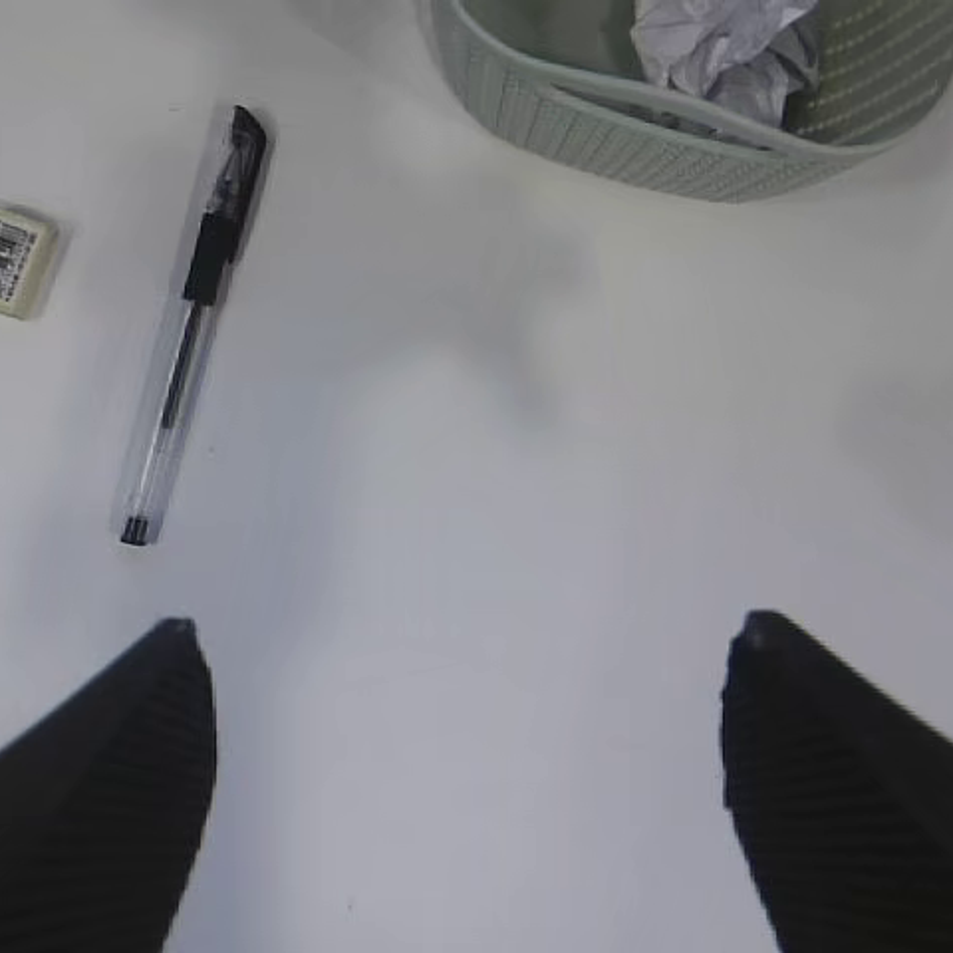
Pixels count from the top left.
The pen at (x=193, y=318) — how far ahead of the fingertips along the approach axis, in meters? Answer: Approximately 0.217 m
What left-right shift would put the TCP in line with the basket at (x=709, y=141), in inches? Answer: 2.8 in right
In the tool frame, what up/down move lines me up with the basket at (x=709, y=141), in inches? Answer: 1.4 in up
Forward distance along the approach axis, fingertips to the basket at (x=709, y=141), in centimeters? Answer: Approximately 17.9 cm
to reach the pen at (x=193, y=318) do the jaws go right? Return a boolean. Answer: False
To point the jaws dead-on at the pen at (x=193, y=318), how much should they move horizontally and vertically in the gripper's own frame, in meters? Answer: 0.087 m left, 0.025 m down
